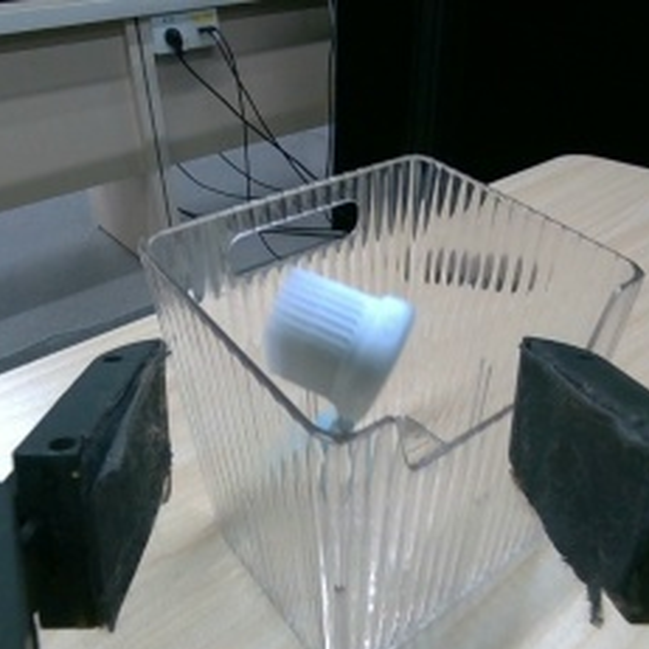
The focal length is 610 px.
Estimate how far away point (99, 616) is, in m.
0.07
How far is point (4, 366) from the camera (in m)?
1.48
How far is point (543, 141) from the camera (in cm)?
118.5
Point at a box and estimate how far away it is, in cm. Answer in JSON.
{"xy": [375, 518], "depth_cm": 13.3}
